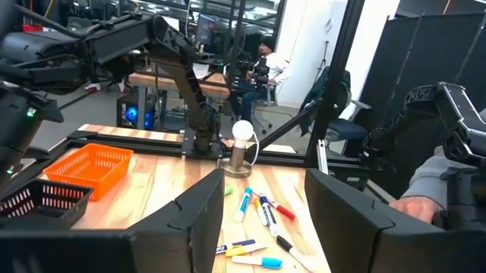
1. How far forward along the tool axis does the light-blue-capped marker at pixel <252, 261> sit relative to the gripper's fingertips, in millimetres?
225
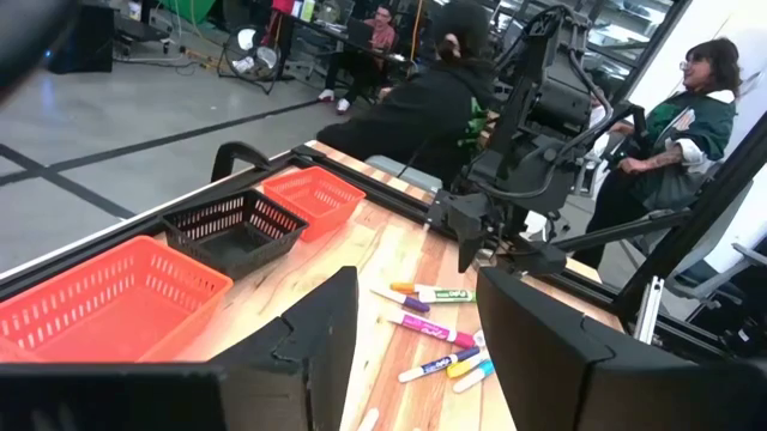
2. How far forward along the tool axis does the pink marker at pixel <400, 317> sit relative to the gripper's fingertips, in millimetres?
338
